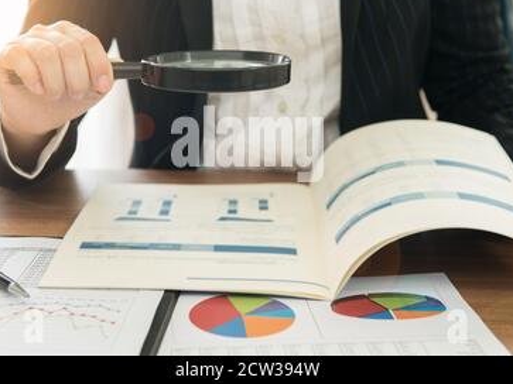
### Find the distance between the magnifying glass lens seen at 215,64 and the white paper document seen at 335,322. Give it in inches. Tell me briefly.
Best guess: 10.0 in.

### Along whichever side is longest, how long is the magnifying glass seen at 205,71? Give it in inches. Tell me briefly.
8.7 in end to end.

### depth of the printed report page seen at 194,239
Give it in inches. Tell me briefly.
Depth: 32.0 in.

